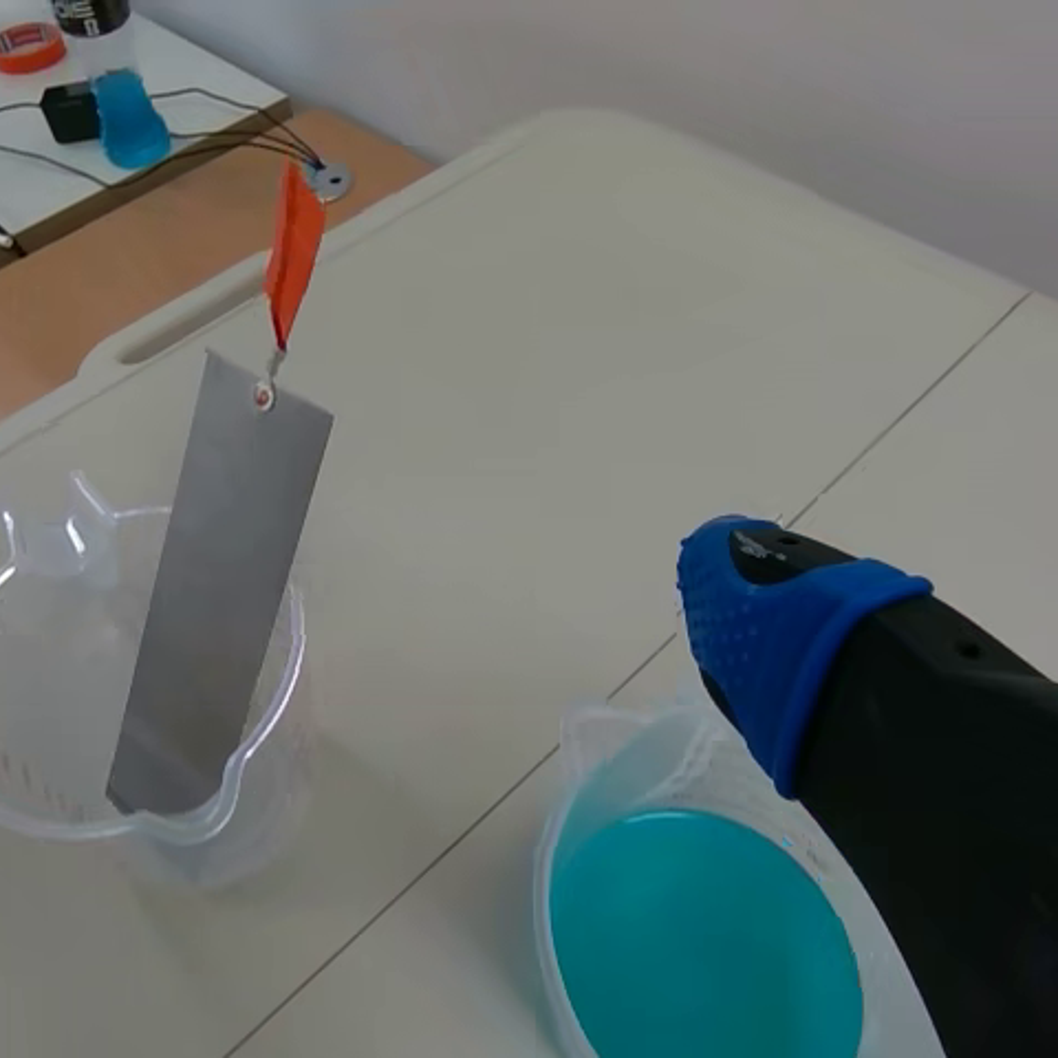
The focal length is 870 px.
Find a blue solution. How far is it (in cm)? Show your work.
Location: (699, 946)
Endpoints: (554, 933), (845, 933)
Apparent size = 845 − 554 = 291 px
Real size ≈ 7.4 cm
Distance from the camera = focal length × real size ÷ apparent size = 870 × 7.4 ÷ 291 = 22.1 cm
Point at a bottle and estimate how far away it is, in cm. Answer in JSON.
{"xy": [122, 100], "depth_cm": 85.5}
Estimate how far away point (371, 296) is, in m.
0.41
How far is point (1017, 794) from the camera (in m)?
0.07
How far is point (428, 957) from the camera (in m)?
0.25
